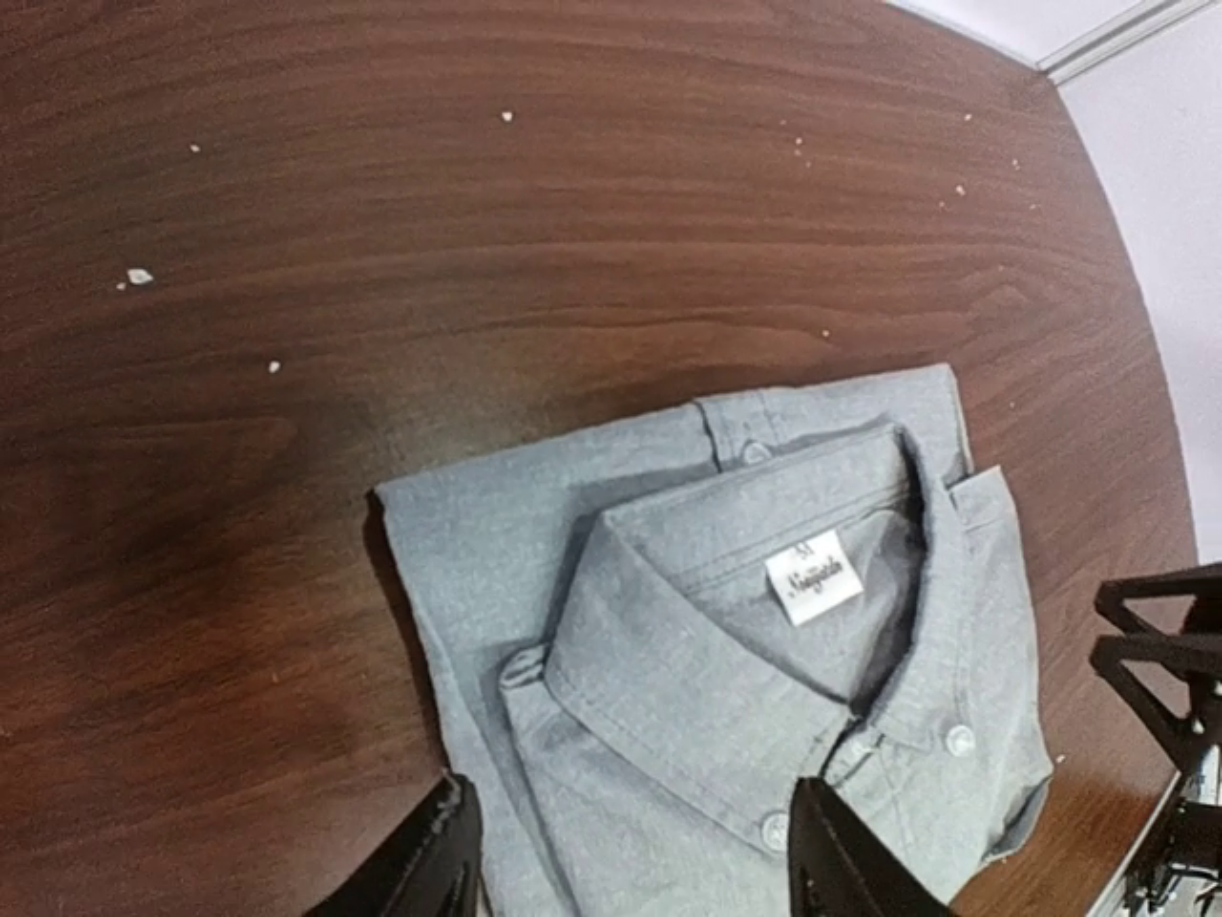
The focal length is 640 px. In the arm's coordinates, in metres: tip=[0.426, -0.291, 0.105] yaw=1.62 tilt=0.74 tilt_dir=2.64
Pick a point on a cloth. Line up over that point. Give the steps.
Cloth: pixel (638, 705)
Where the gripper would land: (511, 724)
Error right in the image ≈ 0.032 m
Error up in the image ≈ 0.005 m
Image right, in the arm's axes = (cos(yaw), sin(yaw)) = (cos(1.62), sin(1.62)) = (-0.049, 0.999)
Image up, in the arm's axes = (-sin(yaw), cos(yaw)) = (-0.999, -0.049)
Move = error right * image right + error up * image up = 0.032 * (-0.049, 0.999) + 0.005 * (-0.999, -0.049) = (-0.007, 0.032) m
Target = tip + move = (0.426, -0.291) + (-0.007, 0.032) = (0.419, -0.259) m
Length of the move = sqrt((-0.007)^2 + 0.032^2) = 0.033 m
Lined up already (within 0.02 m)? 0.033 >= 0.02, so no
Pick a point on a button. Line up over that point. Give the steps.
Button: pixel (770, 826)
Where the gripper would land: (511, 724)
Error right in the image ≈ 0.078 m
Error up in the image ≈ -0.038 m
Image right, in the arm's axes = (cos(yaw), sin(yaw)) = (cos(1.62), sin(1.62)) = (-0.049, 0.999)
Image up, in the arm's axes = (-sin(yaw), cos(yaw)) = (-0.999, -0.049)
Move = error right * image right + error up * image up = 0.078 * (-0.049, 0.999) + (-0.038) * (-0.999, -0.049) = (0.034, 0.080) m
Target = tip + move = (0.426, -0.291) + (0.034, 0.080) = (0.460, -0.211) m
Length of the move = sqrt(0.034^2 + 0.080^2) = 0.087 m
Lined up already (within 0.02 m)? 0.087 >= 0.02, so no
